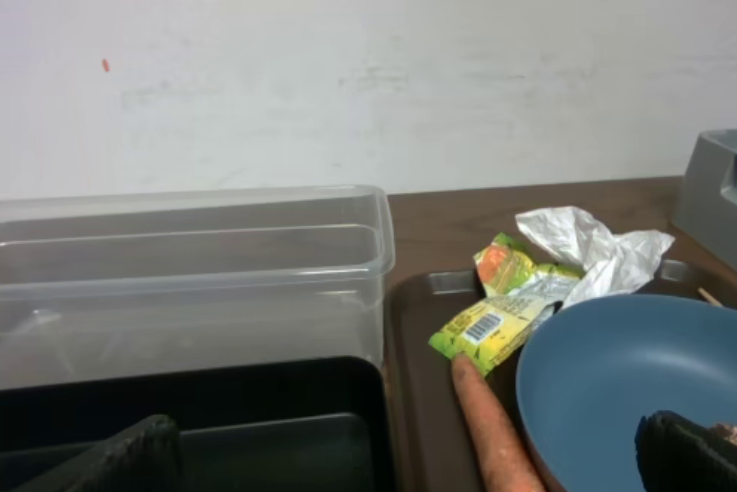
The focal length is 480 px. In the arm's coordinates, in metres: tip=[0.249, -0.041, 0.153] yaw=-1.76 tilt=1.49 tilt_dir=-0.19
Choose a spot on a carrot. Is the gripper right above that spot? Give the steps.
Carrot: pixel (498, 445)
Going straight down, the gripper lands: below the image
Offset right in the image ~ 0.050 m
Offset up in the image ~ 0.108 m
Image right, in the arm's axes = (cos(yaw), sin(yaw)) = (cos(-1.76), sin(-1.76)) = (-0.188, -0.982)
Image up, in the arm's axes = (-sin(yaw), cos(yaw)) = (0.982, -0.188)
Move = offset right * image right + offset up * image up = 0.050 * (-0.188, -0.982) + 0.108 * (0.982, -0.188) = (0.097, -0.069) m
New position = tip + move = (0.249, -0.041) + (0.097, -0.069) = (0.346, -0.110) m
Distance to move = sqrt(0.097**2 + (-0.069)**2) = 0.119 m
Lined up (within 0.02 m)? 0.119 >= 0.02, so no
